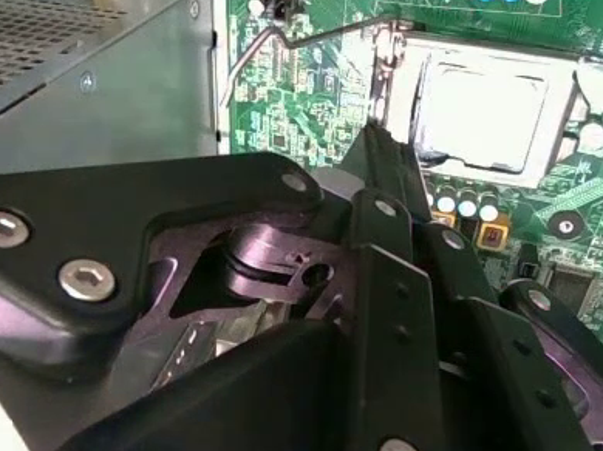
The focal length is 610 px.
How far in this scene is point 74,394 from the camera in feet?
0.231

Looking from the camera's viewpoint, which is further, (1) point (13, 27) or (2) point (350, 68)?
(2) point (350, 68)

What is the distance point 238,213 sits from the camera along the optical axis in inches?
3.95

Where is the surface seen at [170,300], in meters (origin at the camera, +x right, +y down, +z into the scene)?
(-0.021, 0.012, 0.101)

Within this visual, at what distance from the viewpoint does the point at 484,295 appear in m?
0.111

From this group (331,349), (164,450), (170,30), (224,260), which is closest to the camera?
(164,450)

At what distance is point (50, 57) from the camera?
0.487 feet

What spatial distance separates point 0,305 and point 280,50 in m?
0.154

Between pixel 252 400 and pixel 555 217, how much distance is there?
0.549 feet

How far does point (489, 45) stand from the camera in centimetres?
17.8

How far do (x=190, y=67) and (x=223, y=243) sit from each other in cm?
11.1

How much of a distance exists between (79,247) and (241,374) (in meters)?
0.025

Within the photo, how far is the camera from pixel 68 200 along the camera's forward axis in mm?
83

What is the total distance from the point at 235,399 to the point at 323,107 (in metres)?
0.153

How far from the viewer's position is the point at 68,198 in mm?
83

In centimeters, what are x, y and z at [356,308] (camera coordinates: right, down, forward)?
(0.8, 1.2, 8.6)

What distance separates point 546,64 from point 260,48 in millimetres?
92

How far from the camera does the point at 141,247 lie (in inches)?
3.19

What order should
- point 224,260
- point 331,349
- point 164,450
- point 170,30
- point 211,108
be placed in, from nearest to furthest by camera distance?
1. point 164,450
2. point 331,349
3. point 224,260
4. point 170,30
5. point 211,108

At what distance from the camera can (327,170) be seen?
0.450 ft

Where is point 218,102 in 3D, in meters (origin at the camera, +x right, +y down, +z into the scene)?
(-0.030, -0.045, 0.227)

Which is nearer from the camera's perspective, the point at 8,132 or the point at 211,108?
the point at 8,132

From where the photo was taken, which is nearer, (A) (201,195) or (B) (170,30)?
(A) (201,195)
